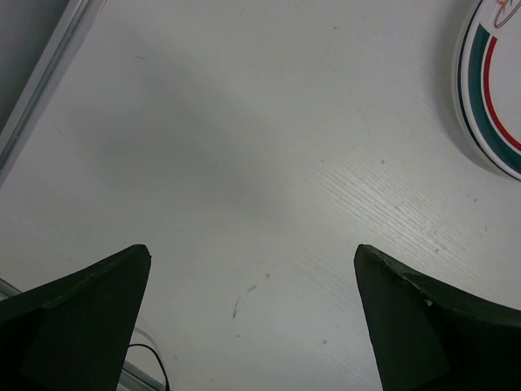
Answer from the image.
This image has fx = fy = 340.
[INFO] gap fingertips the teal-rimmed plate at x=505, y=105 (inches): 11
